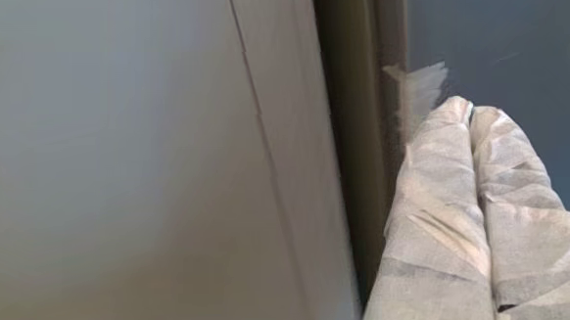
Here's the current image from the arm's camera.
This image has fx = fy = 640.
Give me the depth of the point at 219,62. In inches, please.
Somewhere near 20.9 in.
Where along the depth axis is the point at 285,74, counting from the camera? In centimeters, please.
Maybe 57.1 cm.
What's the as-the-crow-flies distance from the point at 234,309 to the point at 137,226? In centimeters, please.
I'd say 17.7 cm.
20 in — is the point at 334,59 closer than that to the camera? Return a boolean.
false
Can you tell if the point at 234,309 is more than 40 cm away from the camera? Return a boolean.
true
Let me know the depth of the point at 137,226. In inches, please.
Roughly 23.1 in.
